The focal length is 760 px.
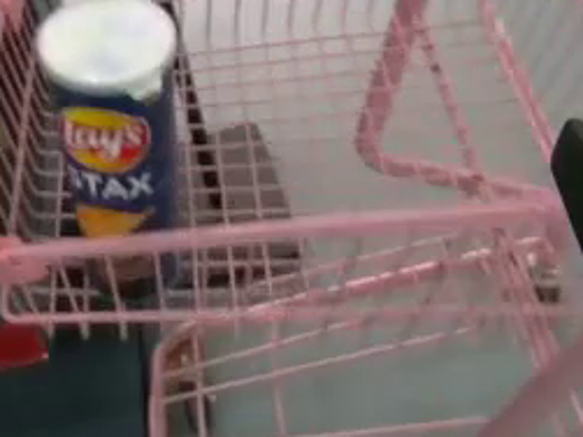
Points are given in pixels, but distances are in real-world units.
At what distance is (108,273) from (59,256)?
53 millimetres

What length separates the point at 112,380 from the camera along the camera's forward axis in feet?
3.311

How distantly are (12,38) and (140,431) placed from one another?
59.6cm

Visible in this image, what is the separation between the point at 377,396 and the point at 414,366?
0.072 meters

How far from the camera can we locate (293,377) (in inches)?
43.23

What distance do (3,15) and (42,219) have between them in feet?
0.504

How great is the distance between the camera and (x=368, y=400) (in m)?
1.088

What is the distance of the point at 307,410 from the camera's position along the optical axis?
1073 mm

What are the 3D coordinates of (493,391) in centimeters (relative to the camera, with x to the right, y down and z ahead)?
(26.7, 23.3, 108.8)

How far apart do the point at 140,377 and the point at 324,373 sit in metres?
0.263

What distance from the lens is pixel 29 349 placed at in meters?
0.630

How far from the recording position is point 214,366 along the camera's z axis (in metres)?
1.096

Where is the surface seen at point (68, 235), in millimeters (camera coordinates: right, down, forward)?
(-160, 13, 528)

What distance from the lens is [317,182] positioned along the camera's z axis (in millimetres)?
1359

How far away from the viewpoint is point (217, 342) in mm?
1129

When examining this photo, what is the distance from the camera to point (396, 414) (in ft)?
3.536

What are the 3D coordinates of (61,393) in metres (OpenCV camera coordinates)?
(-0.310, 0.236, 1.003)
